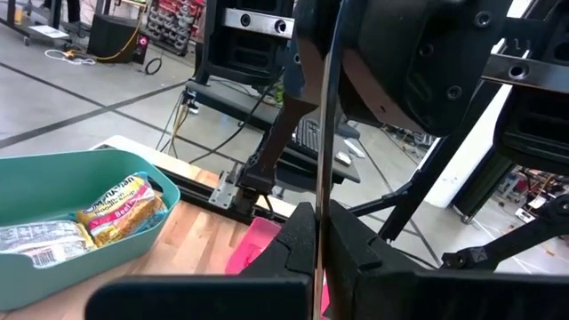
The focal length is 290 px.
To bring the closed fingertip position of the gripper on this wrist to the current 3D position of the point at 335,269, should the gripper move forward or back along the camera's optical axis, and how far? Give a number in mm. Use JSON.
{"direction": "back", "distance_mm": 35}

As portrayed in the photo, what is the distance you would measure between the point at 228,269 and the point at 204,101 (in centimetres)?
78.2

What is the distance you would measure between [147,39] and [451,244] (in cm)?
517.8

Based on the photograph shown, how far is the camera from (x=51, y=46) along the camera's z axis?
3648mm

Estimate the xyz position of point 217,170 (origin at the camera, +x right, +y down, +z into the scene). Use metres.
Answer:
(-0.642, 0.069, 2.652)

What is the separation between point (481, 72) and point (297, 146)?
1068mm

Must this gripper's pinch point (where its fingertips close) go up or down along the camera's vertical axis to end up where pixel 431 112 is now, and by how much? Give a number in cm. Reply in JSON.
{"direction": "up", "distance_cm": 3.7}

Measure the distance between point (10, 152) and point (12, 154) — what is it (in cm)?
2.0

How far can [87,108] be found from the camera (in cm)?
270.3

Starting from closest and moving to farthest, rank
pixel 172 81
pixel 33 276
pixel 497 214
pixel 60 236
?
1. pixel 33 276
2. pixel 60 236
3. pixel 172 81
4. pixel 497 214

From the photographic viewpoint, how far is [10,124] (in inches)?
81.18

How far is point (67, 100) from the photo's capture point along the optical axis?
2.688m

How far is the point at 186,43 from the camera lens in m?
5.470

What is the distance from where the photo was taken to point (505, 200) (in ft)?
17.974

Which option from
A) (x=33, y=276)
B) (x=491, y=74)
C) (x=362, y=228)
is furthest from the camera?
(x=33, y=276)

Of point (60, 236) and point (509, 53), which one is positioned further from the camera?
point (60, 236)

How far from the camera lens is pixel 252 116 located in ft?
3.621

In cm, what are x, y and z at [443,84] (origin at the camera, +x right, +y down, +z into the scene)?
(5.5, -2.8, 10.1)

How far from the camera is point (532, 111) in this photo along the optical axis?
0.117 meters

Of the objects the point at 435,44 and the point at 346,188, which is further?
the point at 346,188

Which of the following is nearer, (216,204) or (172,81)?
(216,204)

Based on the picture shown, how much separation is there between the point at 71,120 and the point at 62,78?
0.984 metres

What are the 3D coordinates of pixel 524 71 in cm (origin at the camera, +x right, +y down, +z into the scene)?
(9.0, -3.4, 10.7)

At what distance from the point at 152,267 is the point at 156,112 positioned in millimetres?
3133

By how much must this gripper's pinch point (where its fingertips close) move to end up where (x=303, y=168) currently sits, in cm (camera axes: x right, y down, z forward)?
(5.7, 0.5, 107.4)

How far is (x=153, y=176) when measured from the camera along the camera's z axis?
0.544m

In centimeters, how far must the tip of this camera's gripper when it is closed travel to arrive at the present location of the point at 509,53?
10.0
